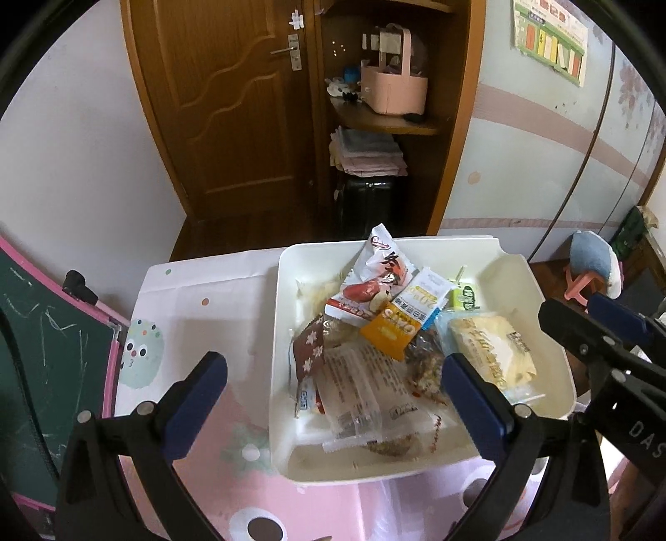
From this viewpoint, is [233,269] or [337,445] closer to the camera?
[337,445]

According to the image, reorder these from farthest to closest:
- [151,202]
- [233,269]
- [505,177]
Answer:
[151,202] > [505,177] > [233,269]

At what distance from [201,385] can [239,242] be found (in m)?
1.355

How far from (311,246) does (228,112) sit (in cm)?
114.7

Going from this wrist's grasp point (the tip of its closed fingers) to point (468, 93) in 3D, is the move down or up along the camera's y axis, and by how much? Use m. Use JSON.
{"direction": "up", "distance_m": 0.532}

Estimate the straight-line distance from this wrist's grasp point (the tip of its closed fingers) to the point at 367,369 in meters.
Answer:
0.119

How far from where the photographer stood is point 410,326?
24.9 centimetres

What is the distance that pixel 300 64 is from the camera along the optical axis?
82.8 centimetres

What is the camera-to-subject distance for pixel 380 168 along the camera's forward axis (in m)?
0.920

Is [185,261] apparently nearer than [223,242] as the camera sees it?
Yes

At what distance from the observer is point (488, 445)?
0.200 ft

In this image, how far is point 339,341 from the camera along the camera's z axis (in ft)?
0.875

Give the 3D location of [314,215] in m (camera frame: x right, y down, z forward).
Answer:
(-0.099, -0.383, 1.434)

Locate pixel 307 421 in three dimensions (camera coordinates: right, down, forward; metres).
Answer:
(-0.026, 0.152, 0.250)

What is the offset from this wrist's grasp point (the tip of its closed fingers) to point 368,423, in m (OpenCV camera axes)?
(0.033, 0.089, 0.069)

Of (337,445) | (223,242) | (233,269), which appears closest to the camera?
(337,445)

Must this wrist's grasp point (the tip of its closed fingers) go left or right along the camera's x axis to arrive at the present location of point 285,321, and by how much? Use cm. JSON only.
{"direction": "left", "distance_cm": 4.8}

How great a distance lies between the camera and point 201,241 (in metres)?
1.350

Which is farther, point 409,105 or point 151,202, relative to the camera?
point 151,202

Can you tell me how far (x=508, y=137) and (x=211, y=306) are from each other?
930 mm

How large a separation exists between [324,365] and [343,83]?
109.4 centimetres

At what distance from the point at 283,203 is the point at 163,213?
72.1cm

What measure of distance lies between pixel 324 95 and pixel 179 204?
103.2 centimetres

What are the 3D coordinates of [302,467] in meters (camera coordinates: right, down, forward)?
(-0.029, 0.185, 0.207)

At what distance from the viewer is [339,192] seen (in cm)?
112.1

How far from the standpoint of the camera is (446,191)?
744 mm

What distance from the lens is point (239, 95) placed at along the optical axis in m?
0.912
